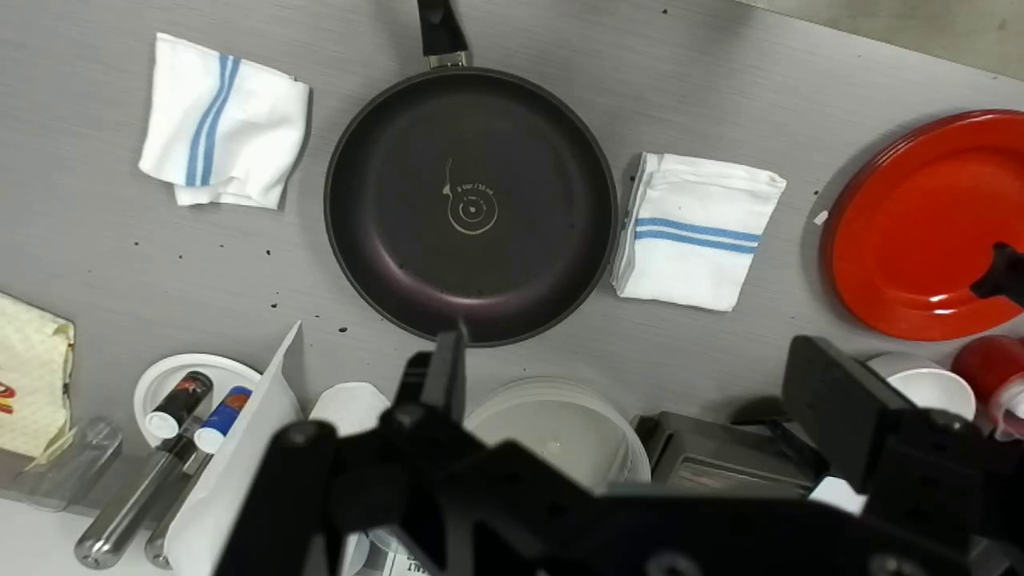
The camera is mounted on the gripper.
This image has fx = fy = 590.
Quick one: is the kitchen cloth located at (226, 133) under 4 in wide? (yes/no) No.
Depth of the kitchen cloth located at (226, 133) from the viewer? Approx. 59.9 cm.
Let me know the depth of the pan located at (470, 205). Approx. 64.8 cm.
